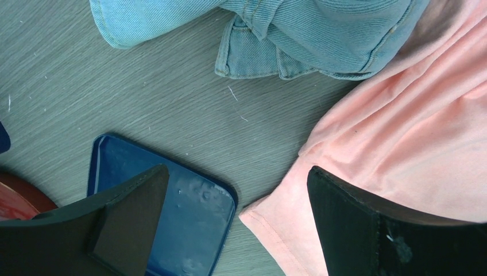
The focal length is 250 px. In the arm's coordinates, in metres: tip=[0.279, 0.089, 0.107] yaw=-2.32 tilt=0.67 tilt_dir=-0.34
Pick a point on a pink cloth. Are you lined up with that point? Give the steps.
Pink cloth: pixel (398, 140)
Going straight down, the gripper lands at: (267, 133)
Gap right in the picture ≈ 0.108 m
Gap up in the picture ≈ 0.004 m
Picture right, in the arm's axes = (cos(yaw), sin(yaw)) = (cos(-2.32), sin(-2.32)) = (-0.681, -0.732)
Picture up, in the arm's axes = (-sin(yaw), cos(yaw)) = (0.732, -0.681)
Move = gap right · picture right + gap up · picture up = 0.108 · (-0.681, -0.732) + 0.004 · (0.732, -0.681) = (-0.071, -0.082) m
Target = tip + move = (0.279, 0.089) + (-0.071, -0.082) = (0.208, 0.007) m
Length of the move = √((-0.071)² + (-0.082)²) = 0.108 m
Lined up (within 0.02 m)? 0.108 ≥ 0.02, so no
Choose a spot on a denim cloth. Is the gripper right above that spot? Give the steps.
Denim cloth: pixel (344, 52)
Going straight down, the gripper lands at: (267, 133)
Gap right in the picture ≈ 0.058 m
Gap up in the picture ≈ 0.069 m
Picture right, in the arm's axes = (cos(yaw), sin(yaw)) = (cos(-2.32), sin(-2.32)) = (-0.681, -0.732)
Picture up, in the arm's axes = (-sin(yaw), cos(yaw)) = (0.732, -0.681)
Move = gap right · picture right + gap up · picture up = 0.058 · (-0.681, -0.732) + 0.069 · (0.732, -0.681) = (0.011, -0.089) m
Target = tip + move = (0.279, 0.089) + (0.011, -0.089) = (0.290, 0.000) m
Length of the move = √(0.011² + (-0.089)²) = 0.090 m
Lined up (within 0.02 m)? 0.090 ≥ 0.02, so no
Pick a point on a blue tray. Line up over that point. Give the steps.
Blue tray: pixel (200, 201)
Going straight down, the gripper lands at: (267, 133)
Gap right in the picture ≈ -0.077 m
Gap up in the picture ≈ -0.085 m
Picture right, in the arm's axes = (cos(yaw), sin(yaw)) = (cos(-2.32), sin(-2.32)) = (-0.681, -0.732)
Picture up, in the arm's axes = (-sin(yaw), cos(yaw)) = (0.732, -0.681)
Move = gap right · picture right + gap up · picture up = -0.077 · (-0.681, -0.732) + (-0.085) · (0.732, -0.681) = (-0.010, 0.114) m
Target = tip + move = (0.279, 0.089) + (-0.010, 0.114) = (0.269, 0.203) m
Length of the move = √((-0.010)² + 0.114²) = 0.114 m
Already lined up (within 0.02 m)? 0.114 ≥ 0.02, so no
